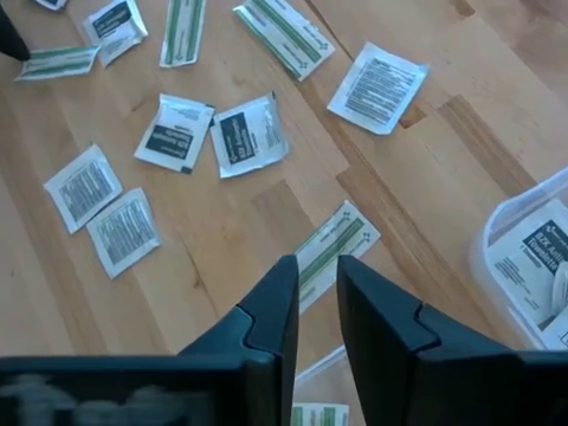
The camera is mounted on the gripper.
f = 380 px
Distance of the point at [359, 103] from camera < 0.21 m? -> no
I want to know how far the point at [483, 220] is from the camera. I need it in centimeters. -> 23.7
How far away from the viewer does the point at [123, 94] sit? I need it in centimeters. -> 32.1
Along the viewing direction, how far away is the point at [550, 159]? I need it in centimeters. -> 23.4
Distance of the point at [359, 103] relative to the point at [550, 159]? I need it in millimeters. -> 125
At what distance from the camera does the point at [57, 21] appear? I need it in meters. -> 0.355
